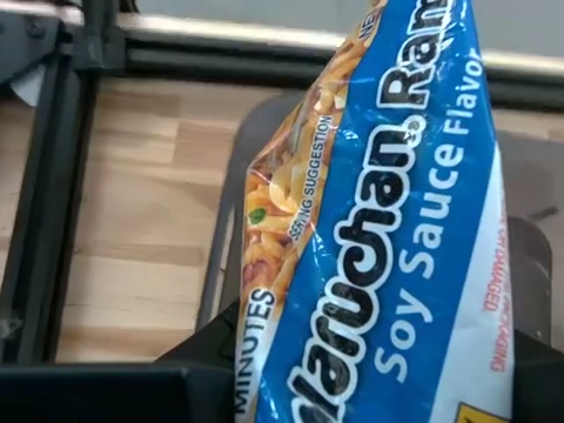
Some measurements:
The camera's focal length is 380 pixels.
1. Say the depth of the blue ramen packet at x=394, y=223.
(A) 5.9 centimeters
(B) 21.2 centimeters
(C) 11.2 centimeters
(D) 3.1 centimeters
A
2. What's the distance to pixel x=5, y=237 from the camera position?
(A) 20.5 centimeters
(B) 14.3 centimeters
A
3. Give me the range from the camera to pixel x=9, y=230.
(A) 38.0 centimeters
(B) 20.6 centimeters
B
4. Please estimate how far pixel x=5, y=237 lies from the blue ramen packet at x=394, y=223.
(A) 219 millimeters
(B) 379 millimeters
A
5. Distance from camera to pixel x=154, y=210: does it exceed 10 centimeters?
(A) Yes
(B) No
A
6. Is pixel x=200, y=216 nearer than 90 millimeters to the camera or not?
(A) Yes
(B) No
B
